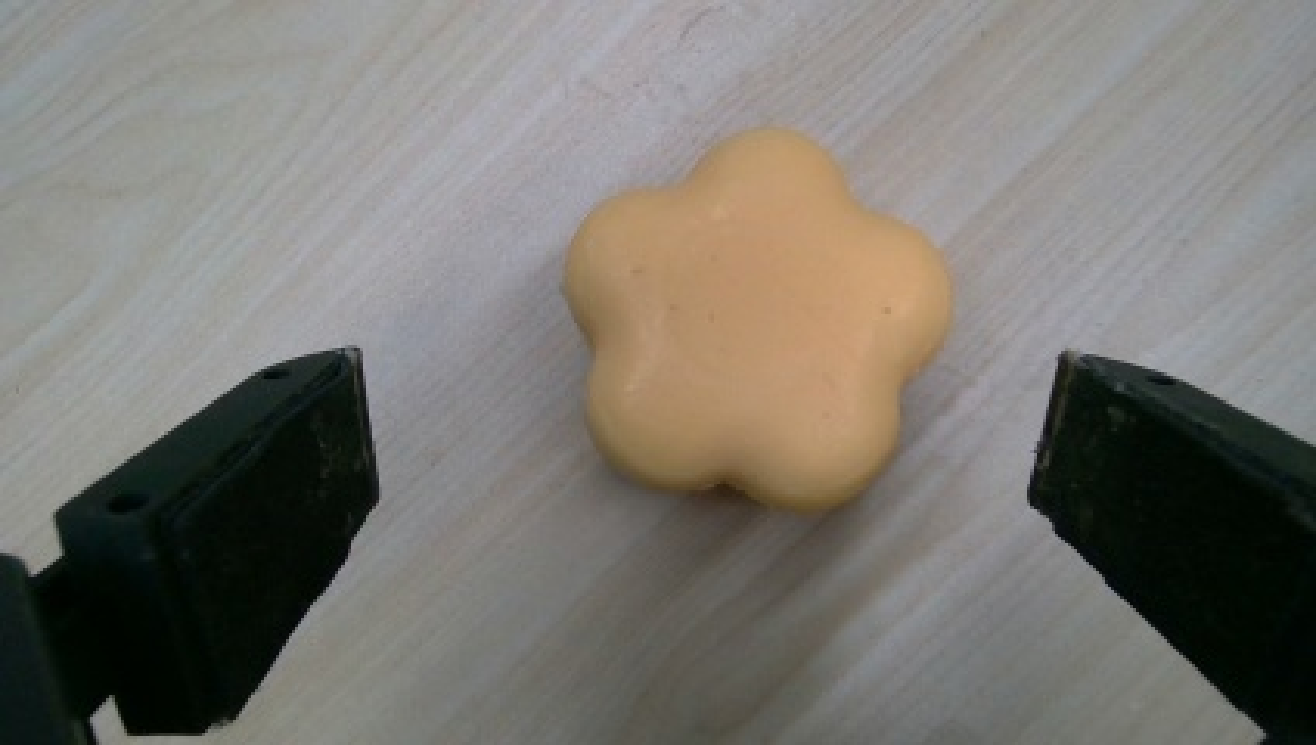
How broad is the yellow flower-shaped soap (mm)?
55 mm
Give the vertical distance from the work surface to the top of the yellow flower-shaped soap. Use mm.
35 mm
